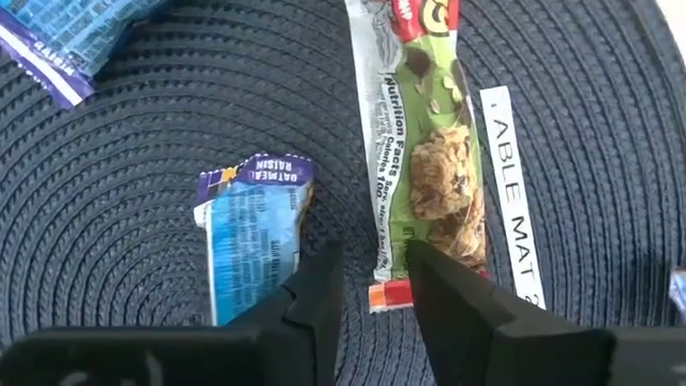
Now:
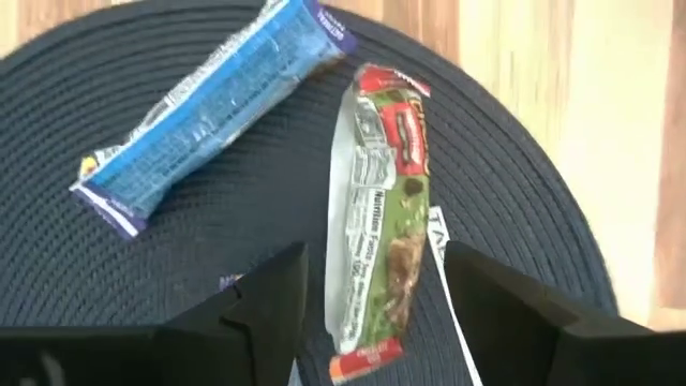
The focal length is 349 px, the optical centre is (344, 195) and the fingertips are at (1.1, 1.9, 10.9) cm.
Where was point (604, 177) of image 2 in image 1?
out of view
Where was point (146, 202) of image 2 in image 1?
[88, 45]
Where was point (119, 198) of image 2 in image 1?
[47, 40]
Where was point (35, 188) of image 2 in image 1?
out of view
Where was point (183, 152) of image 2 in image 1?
out of view
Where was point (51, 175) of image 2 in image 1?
out of view
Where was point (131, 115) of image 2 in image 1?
out of view
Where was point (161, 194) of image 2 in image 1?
[112, 36]
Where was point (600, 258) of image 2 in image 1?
out of view
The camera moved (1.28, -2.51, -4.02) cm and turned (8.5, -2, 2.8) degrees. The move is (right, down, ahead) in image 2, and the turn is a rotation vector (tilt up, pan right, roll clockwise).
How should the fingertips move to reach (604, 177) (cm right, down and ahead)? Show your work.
Same point in image 1: out of view, so can't triangulate
Estimated depth ≈ 15.2 cm
Right of the camera ≈ 11.5 cm
Down from the camera ≈ -0.8 cm
From the fingertips = (right, down, depth) − fingertips = (11.5, -0.8, 15.2) − (1.1, 1.9, 10.9) = (10.4, -2.7, 4.3) cm
Would closing now pinch that exact spot? no
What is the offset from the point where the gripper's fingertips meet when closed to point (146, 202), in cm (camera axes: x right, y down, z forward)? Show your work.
Same point in image 1: (88, 45)
Lens distortion: small
Without the rotation = (88, 45) rotated by (-8.5, 2, -2.8) degrees = (112, 117)
Disparity in y = 117 − 202 = -85 px
Pixels from centre = 117 − 195 = -78 px
Depth = (focal length × move down − pixels from centre × move ahead) ÷ disparity = (349 × (-2.51) − (-78) × (-4.02)) ÷ (-85) = (-875.99 − 313.56) ÷ (-85) = -1189.55 ÷ (-85) = 14.0 cm
Right of the camera = (x − centre x) × depth ÷ focal length = (146 − 344) × 14.0 ÷ 349 = -7.9 cm
Down from the camera = (y − centre y) × depth ÷ focal length = (202 − 195) × 14.0 ÷ 349 = 0.3 cm
From the fingertips = (right, down, depth) − fingertips = (-7.9, 0.3, 14.0) − (1.1, 1.9, 10.9) = (-9.0, -1.6, 3.1) cm
Would closing now pinch that exact spot? no
